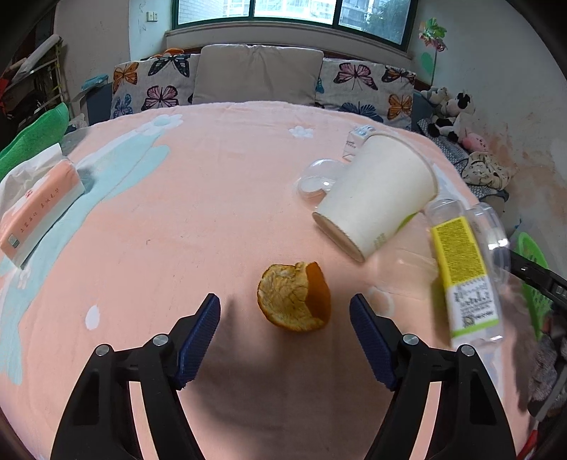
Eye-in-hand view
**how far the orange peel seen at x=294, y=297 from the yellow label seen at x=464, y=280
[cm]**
About 12.5 cm, straight-line.

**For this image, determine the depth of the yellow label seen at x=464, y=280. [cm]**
About 11.5 cm.

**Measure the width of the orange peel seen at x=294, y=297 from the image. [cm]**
Maybe 4.5 cm.

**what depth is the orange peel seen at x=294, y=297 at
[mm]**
The orange peel seen at x=294, y=297 sits about 122 mm away.

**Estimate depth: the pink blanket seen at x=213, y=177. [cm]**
About 22.0 cm from the camera.

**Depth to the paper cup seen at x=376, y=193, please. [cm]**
Estimated at 13.0 cm.

